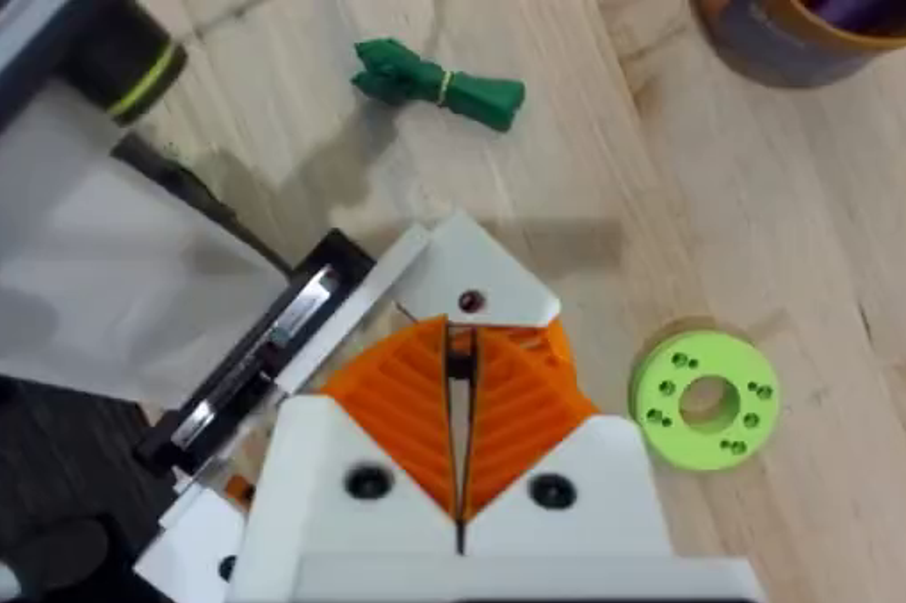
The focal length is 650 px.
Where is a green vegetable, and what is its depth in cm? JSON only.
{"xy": [435, 80], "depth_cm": 36.4}
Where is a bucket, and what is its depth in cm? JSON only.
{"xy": [807, 36], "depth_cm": 33.1}
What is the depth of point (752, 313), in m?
0.411
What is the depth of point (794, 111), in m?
0.395
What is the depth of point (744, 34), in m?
0.375
